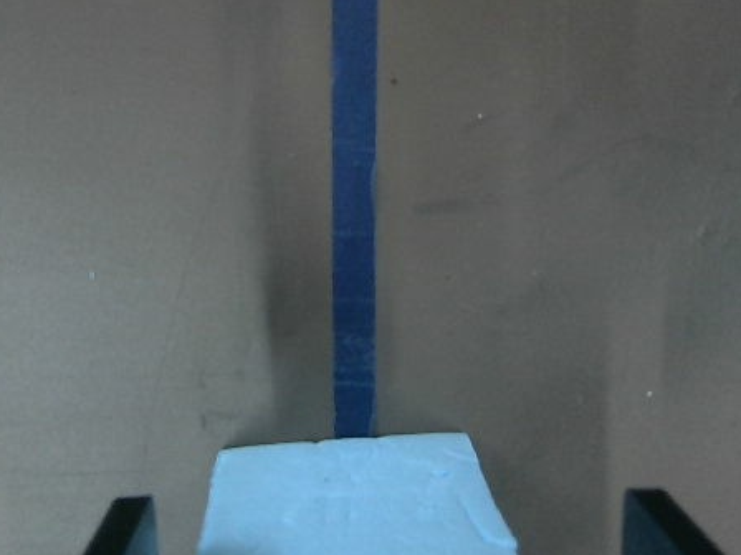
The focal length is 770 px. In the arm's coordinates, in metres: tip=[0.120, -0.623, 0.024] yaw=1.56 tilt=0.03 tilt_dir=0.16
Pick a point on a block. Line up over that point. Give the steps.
Block: pixel (336, 534)
Spot straight below the gripper: (384, 509)
Gap right in the picture ≈ -0.010 m
Gap up in the picture ≈ 0.001 m
Picture right, in the arm's axes = (cos(yaw), sin(yaw)) = (cos(1.56), sin(1.56)) = (0.011, 1.000)
Picture up, in the arm's axes = (-sin(yaw), cos(yaw)) = (-1.000, 0.011)
Move = gap right * picture right + gap up * picture up = -0.010 * (0.011, 1.000) + 0.001 * (-1.000, 0.011) = (-0.001, -0.010) m
Goal = tip + move = (0.120, -0.623) + (-0.001, -0.010) = (0.119, -0.633) m
Distance to move = sqrt((-0.001)^2 + (-0.010)^2) = 0.010 m
Already lined up (within 0.02 m)? 0.010 < 0.02, so yes
